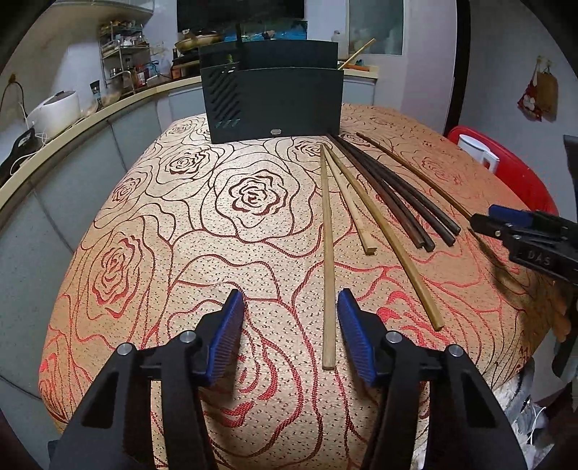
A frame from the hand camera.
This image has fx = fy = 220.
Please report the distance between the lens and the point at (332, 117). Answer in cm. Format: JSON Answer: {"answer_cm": 31}
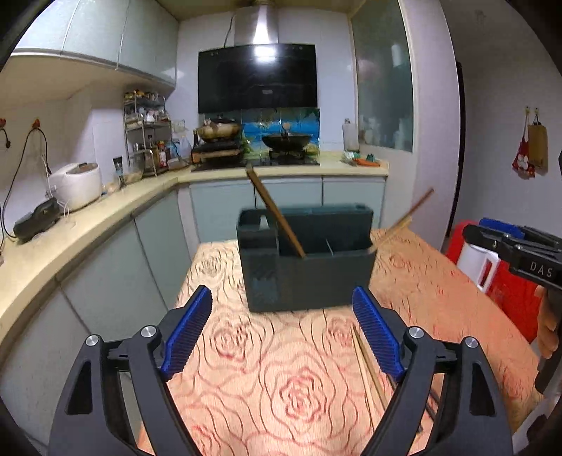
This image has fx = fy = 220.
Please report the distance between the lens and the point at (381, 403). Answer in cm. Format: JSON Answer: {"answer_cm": 19}
